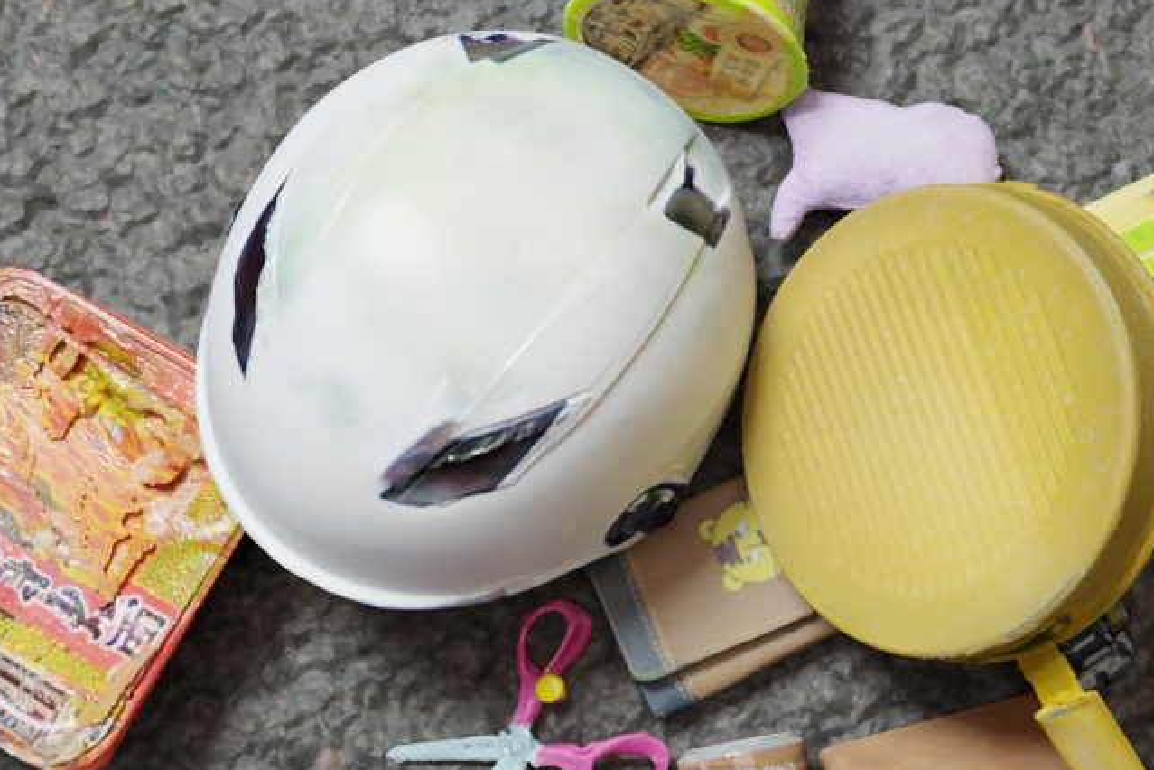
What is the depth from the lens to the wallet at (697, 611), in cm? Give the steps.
Edges: (619, 649), (775, 560)
True span parallel to the image plane ≈ 8.2 cm
Apparent span = √((775 - 619)² + (649 - 560)²) = 180 px
Focal length ≈ 1660 px
Distance = focal length · true span / apparent span = 1660 · 8.2 / 180 = 75.6 cm
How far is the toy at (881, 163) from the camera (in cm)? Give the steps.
Edges: (769, 220), (999, 153)
True span parallel to the image plane ≈ 11.2 cm
Apparent span = √((999 - 769)² + (220 - 153)²) = 240 px
Distance = focal length · true span / apparent span = 1660 · 11.2 / 240 = 77.5 cm
